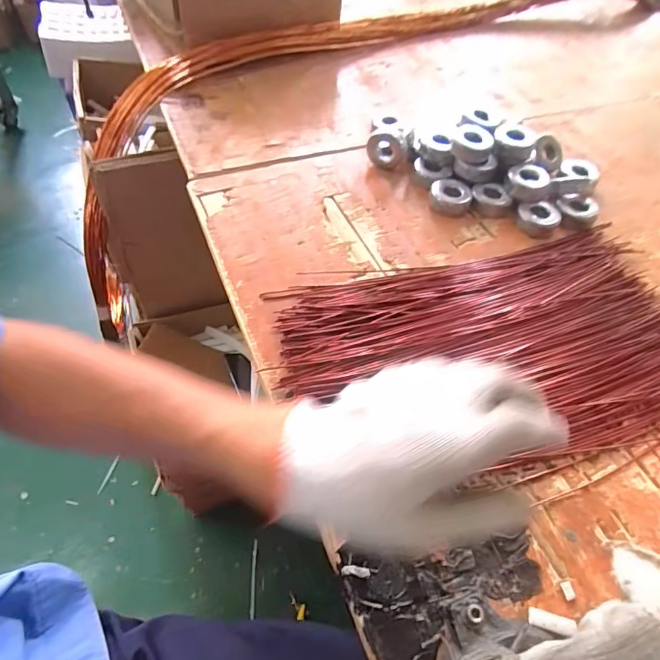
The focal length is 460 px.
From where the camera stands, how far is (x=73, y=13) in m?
1.571

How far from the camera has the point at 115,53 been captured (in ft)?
4.332

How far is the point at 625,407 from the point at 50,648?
1.870 ft

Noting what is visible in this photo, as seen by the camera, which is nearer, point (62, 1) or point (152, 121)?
point (152, 121)

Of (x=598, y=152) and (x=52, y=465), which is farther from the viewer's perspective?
(x=52, y=465)

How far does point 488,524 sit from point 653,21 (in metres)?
1.264

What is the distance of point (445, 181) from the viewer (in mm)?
587

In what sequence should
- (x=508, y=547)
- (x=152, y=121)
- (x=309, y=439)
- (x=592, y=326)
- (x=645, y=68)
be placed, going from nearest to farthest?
(x=309, y=439), (x=508, y=547), (x=592, y=326), (x=645, y=68), (x=152, y=121)

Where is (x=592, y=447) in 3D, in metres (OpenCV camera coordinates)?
(0.230, 0.103, 0.403)

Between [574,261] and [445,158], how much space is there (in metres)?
0.207

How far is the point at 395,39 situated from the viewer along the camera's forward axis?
864 millimetres

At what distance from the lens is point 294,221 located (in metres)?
0.563

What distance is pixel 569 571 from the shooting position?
346 mm

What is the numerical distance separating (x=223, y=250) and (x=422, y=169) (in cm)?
28.6

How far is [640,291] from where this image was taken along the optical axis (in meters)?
0.506

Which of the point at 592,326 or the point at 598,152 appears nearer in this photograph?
the point at 592,326

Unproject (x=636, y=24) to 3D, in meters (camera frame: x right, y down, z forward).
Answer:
(0.670, -0.667, 1.002)

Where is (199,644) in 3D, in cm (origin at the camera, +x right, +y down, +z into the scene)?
(-12.0, 28.9, 42.2)

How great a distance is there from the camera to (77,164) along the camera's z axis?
1.861 metres

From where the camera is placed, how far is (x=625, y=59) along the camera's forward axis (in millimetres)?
898

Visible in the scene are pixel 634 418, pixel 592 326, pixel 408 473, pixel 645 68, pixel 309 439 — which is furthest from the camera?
pixel 645 68

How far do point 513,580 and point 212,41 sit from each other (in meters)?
0.836

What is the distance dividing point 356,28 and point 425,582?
89.2cm
